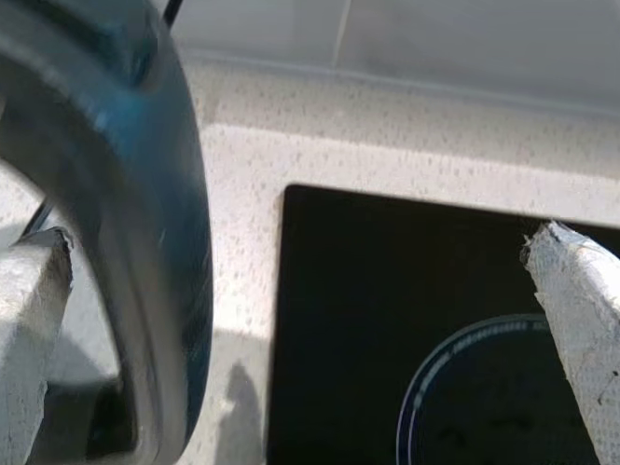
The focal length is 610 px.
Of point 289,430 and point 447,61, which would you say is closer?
point 289,430

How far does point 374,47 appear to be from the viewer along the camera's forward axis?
398mm

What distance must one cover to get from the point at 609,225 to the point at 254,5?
0.288 m

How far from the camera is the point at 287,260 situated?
374mm

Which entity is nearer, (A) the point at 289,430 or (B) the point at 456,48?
(A) the point at 289,430

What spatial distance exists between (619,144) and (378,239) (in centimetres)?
20.4

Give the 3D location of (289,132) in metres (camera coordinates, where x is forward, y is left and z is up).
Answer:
(0.438, 0.016, 0.071)

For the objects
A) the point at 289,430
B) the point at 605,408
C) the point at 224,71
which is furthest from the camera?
the point at 224,71

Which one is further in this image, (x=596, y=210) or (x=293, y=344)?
(x=596, y=210)

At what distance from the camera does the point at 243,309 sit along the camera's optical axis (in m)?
0.355

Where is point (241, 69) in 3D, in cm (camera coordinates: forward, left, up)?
(40.2, 4.6, 10.7)

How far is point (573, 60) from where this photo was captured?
0.416 m

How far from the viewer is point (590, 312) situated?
0.372 feet

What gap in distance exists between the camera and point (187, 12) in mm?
380

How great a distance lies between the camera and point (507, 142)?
0.456m

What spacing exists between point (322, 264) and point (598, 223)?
0.216 meters

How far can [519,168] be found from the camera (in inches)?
18.35

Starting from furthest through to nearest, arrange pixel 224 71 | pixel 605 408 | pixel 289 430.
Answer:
pixel 224 71 → pixel 289 430 → pixel 605 408

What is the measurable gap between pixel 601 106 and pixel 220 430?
1.113ft

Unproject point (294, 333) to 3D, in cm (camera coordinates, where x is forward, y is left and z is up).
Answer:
(34.7, 1.0, -5.8)

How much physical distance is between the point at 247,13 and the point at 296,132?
9.3 cm

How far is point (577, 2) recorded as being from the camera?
0.387m

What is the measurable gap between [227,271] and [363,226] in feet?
0.311
